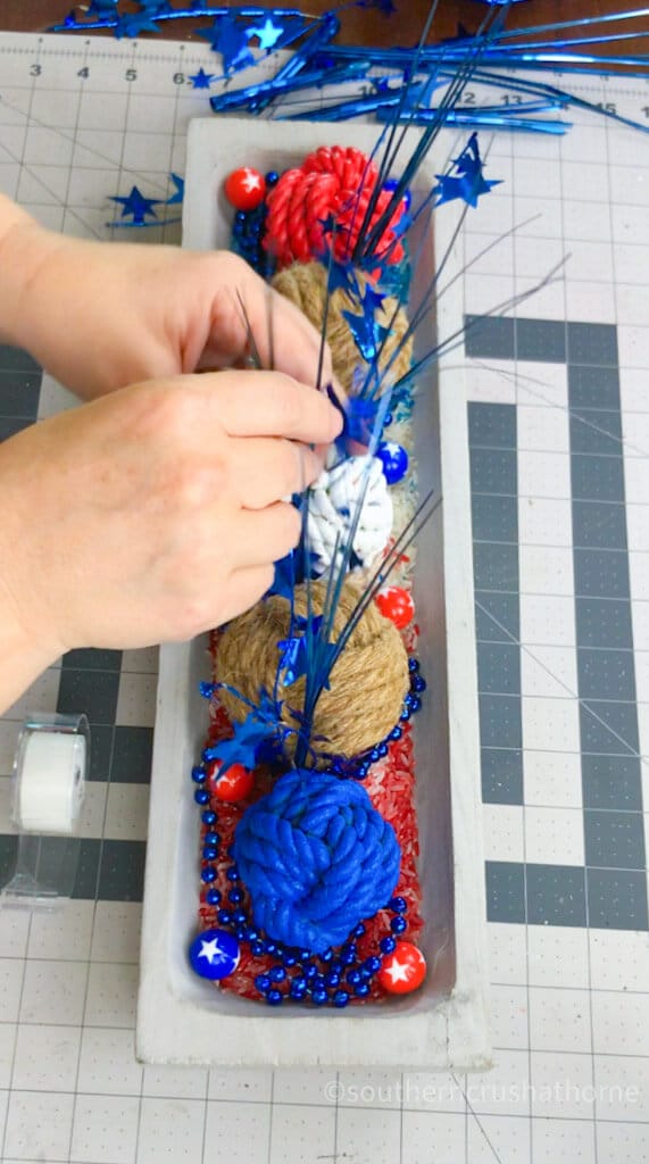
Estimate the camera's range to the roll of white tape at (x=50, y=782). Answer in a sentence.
Its depth is about 25.7 inches.
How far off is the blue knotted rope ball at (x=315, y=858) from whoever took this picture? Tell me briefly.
22.5 inches.
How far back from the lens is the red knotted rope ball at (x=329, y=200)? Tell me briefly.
Estimated at 25.8 inches.
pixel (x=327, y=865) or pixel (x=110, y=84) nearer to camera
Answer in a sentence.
Pixel (x=327, y=865) is the nearer one.
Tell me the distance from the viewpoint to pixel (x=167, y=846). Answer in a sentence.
Pixel (x=167, y=846) sits about 23.7 inches away.
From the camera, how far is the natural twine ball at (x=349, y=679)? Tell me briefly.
Close to 23.3 inches.
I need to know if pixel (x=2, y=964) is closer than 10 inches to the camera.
no
